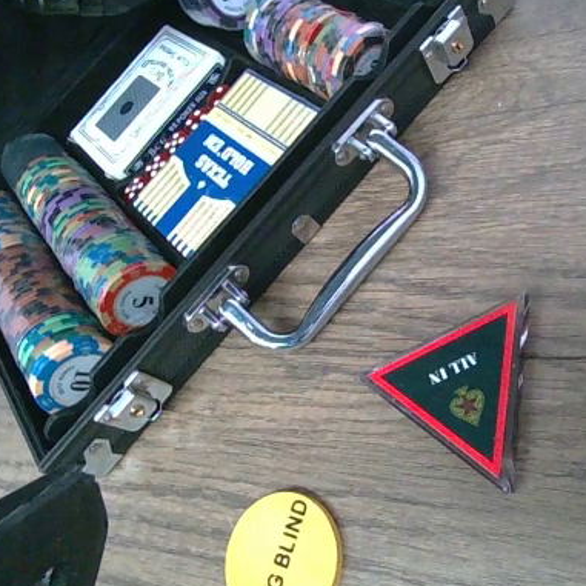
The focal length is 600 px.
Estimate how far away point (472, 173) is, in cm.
25.6
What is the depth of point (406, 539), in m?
0.20
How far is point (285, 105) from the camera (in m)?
0.28
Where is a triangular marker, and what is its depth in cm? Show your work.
Pixel: (459, 383)
Opposite edges: (444, 335), (515, 474)
Size in the image = √((515 - 444)² + (474 - 335)²) = 156 px
Real size ≈ 5.3 cm
Depth = focal length · real size / size in the image = 600 · 5.3 / 156 = 20.4 cm
